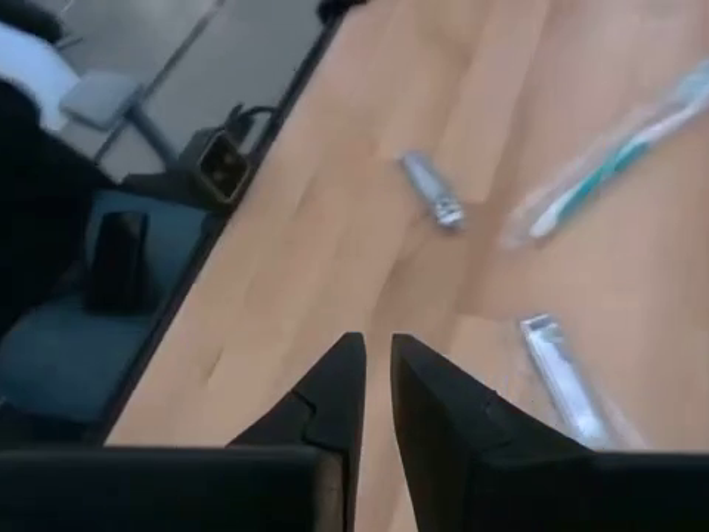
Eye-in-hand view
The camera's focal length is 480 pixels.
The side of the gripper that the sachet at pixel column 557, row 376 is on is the right.
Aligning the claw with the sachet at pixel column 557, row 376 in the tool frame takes 0.094 meters right and 0.073 meters down.
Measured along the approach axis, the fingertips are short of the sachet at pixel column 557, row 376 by 0.100 meters.
